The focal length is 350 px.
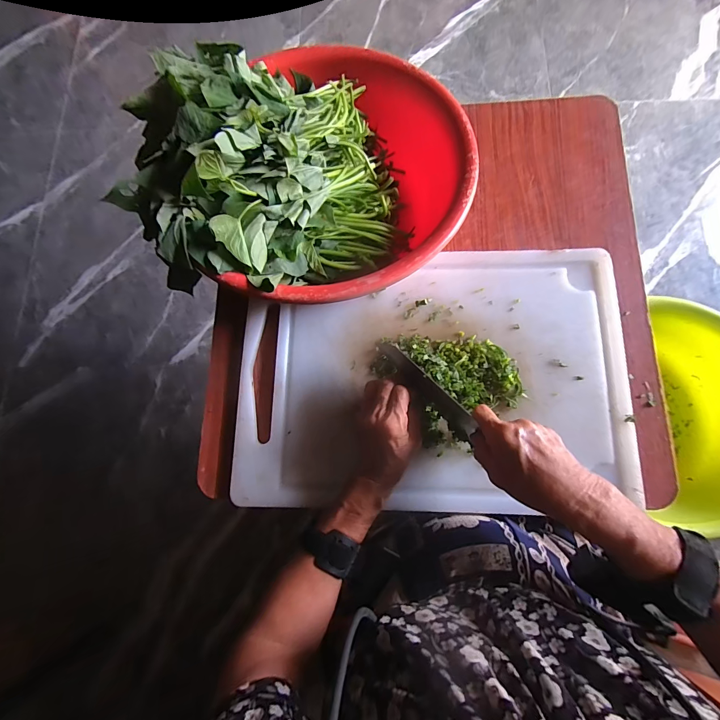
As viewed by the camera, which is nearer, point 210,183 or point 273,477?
point 210,183

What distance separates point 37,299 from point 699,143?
6.308 feet

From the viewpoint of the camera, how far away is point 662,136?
103.2 cm

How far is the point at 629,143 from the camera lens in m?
1.037

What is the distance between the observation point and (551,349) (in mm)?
439

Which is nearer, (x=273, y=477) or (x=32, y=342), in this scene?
(x=273, y=477)

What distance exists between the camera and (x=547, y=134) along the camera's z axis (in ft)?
1.674

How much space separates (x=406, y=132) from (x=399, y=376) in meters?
0.316

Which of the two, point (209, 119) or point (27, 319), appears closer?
point (209, 119)

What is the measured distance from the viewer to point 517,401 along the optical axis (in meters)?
0.426

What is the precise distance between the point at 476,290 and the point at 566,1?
134.4 cm

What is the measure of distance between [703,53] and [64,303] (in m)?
2.034

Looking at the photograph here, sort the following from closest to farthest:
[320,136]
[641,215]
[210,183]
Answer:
1. [210,183]
2. [320,136]
3. [641,215]

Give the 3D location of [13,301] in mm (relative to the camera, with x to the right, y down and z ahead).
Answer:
(-898, -152, 901)

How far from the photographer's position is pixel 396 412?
14.22 inches

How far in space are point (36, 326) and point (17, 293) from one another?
0.107 metres

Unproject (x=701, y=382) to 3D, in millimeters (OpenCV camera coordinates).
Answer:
(608, 40, 620)

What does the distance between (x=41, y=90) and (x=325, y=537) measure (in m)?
1.582

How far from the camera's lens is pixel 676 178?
3.338 ft

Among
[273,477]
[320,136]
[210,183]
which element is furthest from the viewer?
[273,477]

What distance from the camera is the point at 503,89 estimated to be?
1069 mm

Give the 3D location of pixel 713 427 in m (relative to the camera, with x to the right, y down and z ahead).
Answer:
(0.627, 0.119, 0.616)

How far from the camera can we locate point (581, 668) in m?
0.224
